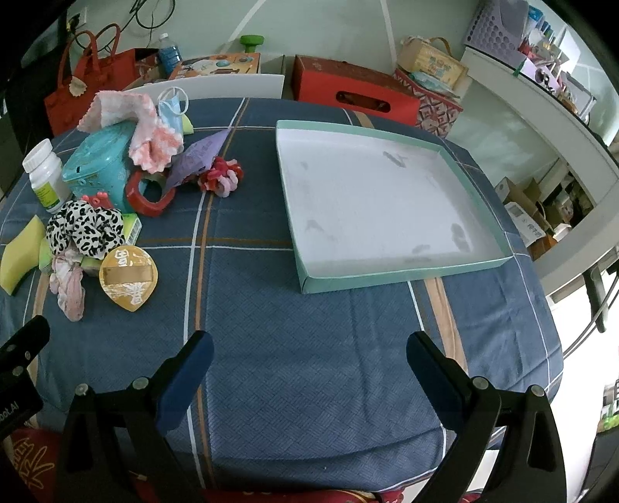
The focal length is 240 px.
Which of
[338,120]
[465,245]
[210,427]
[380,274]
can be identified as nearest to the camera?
[210,427]

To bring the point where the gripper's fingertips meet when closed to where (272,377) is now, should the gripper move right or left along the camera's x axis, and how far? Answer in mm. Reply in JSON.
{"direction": "left", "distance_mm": 25}

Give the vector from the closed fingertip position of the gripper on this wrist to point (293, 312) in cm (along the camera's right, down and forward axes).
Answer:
(-1.2, -0.3, 3.9)

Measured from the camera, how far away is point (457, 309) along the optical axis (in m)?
0.20

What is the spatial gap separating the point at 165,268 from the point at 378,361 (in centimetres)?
17.8

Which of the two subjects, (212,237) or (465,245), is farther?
(465,245)

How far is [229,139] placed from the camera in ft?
0.86

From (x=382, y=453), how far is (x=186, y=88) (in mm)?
622

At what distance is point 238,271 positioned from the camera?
0.577ft

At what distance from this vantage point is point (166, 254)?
0.17 metres

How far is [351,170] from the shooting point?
0.886ft

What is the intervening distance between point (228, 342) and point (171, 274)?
0.233ft

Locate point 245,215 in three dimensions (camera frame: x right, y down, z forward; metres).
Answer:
(-0.056, -0.045, 0.203)

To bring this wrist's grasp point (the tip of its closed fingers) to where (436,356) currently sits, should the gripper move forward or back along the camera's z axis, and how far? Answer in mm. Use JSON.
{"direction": "back", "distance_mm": 55}

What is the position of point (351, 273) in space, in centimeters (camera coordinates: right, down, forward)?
(3.6, 0.6, 19.6)

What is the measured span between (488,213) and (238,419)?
1.328 feet

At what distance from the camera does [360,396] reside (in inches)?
5.71

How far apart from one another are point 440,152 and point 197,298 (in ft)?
1.44

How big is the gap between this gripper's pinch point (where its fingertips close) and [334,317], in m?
0.05

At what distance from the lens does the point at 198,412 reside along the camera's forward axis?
120mm

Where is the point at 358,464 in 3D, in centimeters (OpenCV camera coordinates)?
(3.5, 13.6, 11.9)

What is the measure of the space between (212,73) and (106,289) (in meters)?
0.52

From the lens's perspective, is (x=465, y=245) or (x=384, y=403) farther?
(x=465, y=245)

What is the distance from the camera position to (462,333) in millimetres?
185

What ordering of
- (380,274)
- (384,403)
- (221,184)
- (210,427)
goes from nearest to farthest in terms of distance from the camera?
(210,427), (384,403), (380,274), (221,184)

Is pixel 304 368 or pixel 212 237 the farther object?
pixel 212 237

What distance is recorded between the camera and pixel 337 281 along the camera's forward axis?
172mm
